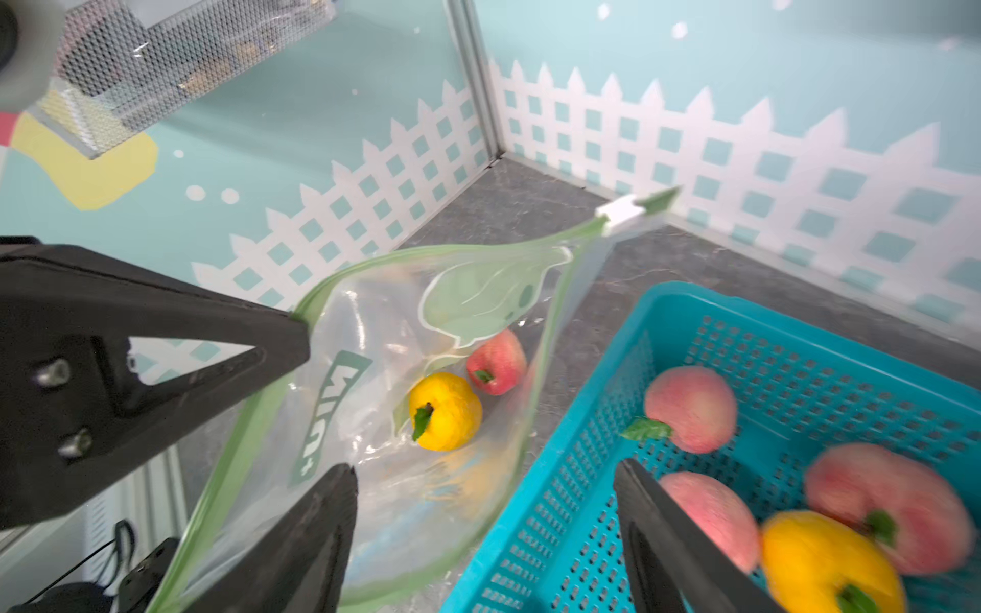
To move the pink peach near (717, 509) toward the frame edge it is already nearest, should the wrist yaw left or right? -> left
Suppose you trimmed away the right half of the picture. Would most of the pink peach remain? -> no
